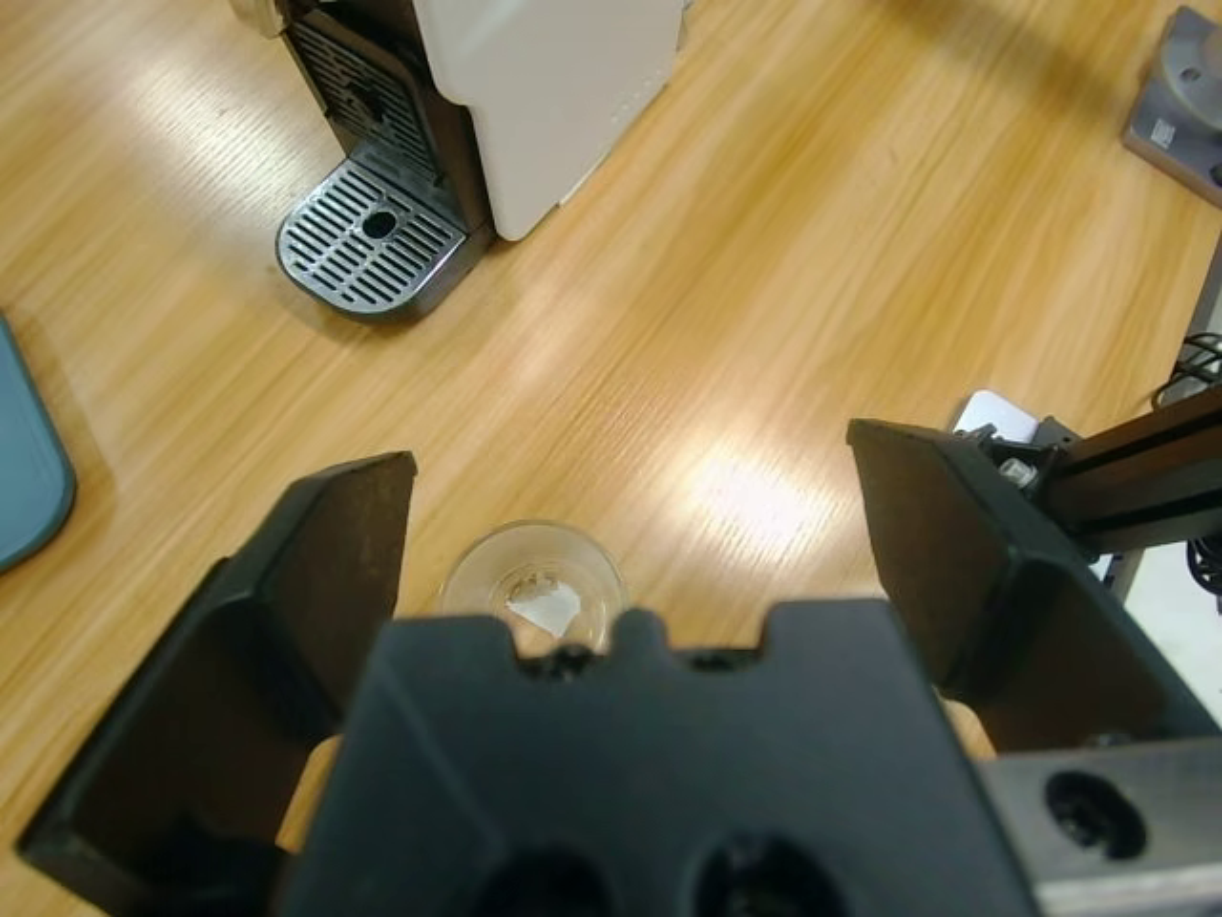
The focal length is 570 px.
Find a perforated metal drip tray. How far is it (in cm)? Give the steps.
Pixel: (363, 247)
Edge pixels: (299, 205), (424, 285)
Span in pixels = sqrt((424 - 299)**2 + (285 - 205)**2) = 148 px
Actual span ~ 8.3 cm
Distance from the camera = focal length * actual span / span in pixels = 570 * 8.3 / 148 = 32.0 cm
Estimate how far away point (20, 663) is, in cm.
26.2
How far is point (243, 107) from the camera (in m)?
0.34
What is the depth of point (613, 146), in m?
0.36
